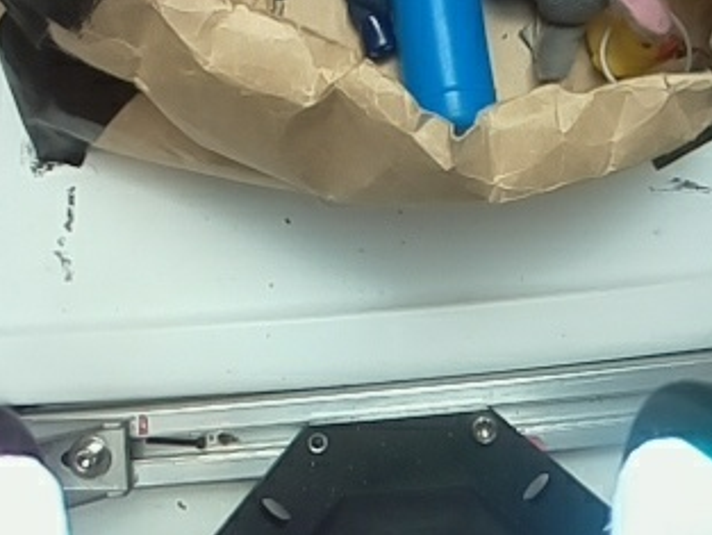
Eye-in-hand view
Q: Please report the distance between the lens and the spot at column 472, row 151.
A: 7.2 in
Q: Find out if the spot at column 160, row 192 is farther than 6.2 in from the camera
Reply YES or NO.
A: YES
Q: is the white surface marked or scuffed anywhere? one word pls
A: Yes
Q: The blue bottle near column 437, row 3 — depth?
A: 9.7 in
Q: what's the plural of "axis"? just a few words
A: It's "axes"
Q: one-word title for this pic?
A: Workbench
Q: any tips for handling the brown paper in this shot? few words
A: Grip gently, it tears easily
